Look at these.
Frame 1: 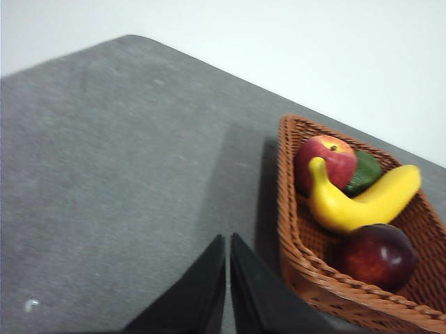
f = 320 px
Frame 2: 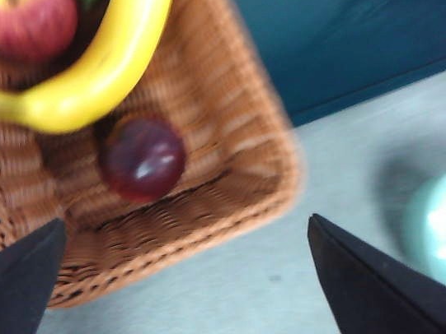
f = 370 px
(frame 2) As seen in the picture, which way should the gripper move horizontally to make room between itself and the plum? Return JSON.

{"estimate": "right"}

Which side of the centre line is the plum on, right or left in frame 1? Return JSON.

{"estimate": "right"}

